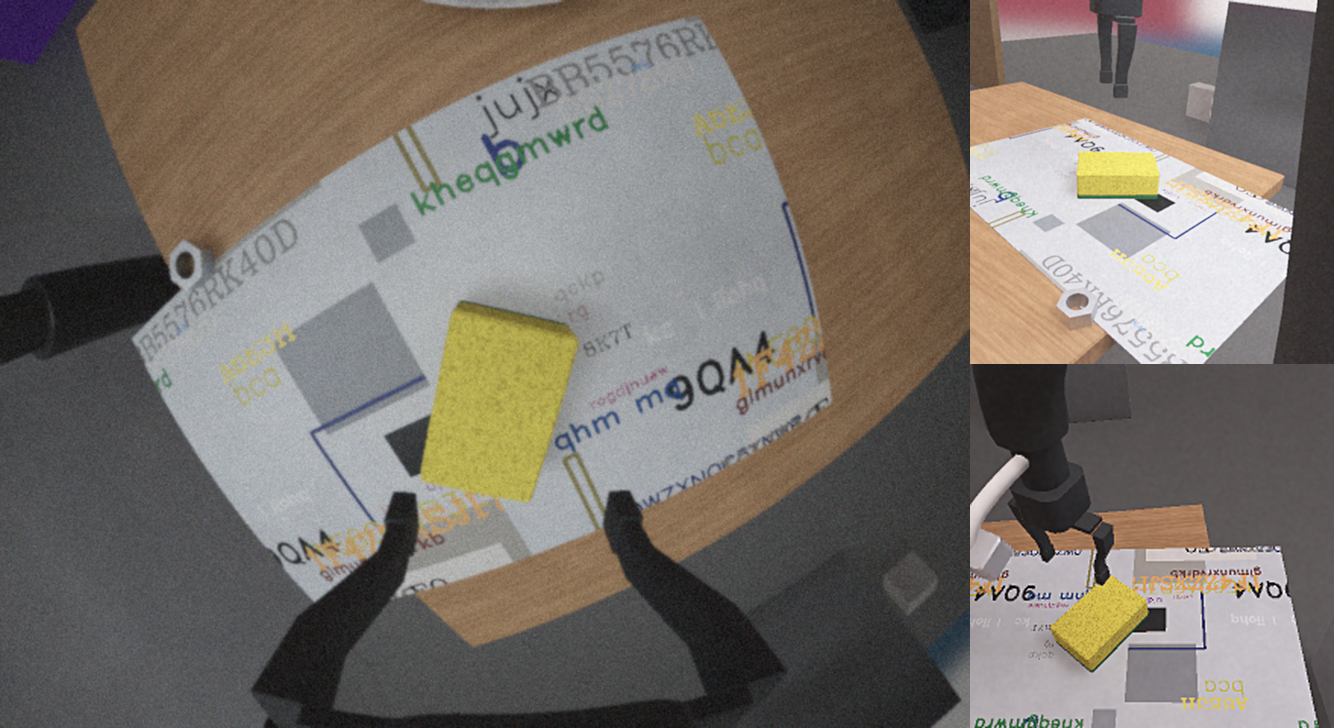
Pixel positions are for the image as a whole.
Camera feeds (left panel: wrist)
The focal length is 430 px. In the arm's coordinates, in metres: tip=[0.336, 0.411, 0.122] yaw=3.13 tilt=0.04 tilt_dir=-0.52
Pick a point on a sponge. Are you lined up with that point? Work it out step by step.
Sponge: at (496, 401)
Going straight down, the gripper lands at: (508, 404)
Gap right in the image ≈ -0.007 m
Gap up in the image ≈ 0.002 m
Image right, in the arm's axes = (cos(yaw), sin(yaw)) = (cos(3.13), sin(3.13)) = (-1.000, 0.012)
Image up, in the arm's axes = (-sin(yaw), cos(yaw)) = (-0.012, -1.000)
Move = gap right × image right + gap up × image up = -0.007 × (-1.000, 0.012) + 0.002 × (-0.012, -1.000) = (0.007, -0.002) m
Goal = tip + move = (0.336, 0.411) + (0.007, -0.002) = (0.343, 0.409) m
Distance to move = √(0.007² + (-0.002)²) = 0.007 m
Lined up (within 0.02 m)? 0.007 < 0.02, so yes
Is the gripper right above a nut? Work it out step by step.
Nut: at (184, 268)
Going straight down, the gripper lands at: (508, 404)
Gap right in the image ≈ -0.239 m
Gap up in the image ≈ 0.082 m
Image right, in the arm's axes = (cos(yaw), sin(yaw)) = (cos(3.13), sin(3.13)) = (-1.000, 0.012)
Image up, in the arm's axes = (-sin(yaw), cos(yaw)) = (-0.012, -1.000)
Move = gap right × image right + gap up × image up = -0.239 × (-1.000, 0.012) + 0.082 × (-0.012, -1.000) = (0.238, -0.085) m
Goal = tip + move = (0.336, 0.411) + (0.238, -0.085) = (0.574, 0.326) m
Distance to move = √(0.238² + (-0.085)²) = 0.253 m
Lined up (within 0.02 m)? 0.253 ≥ 0.02, so no
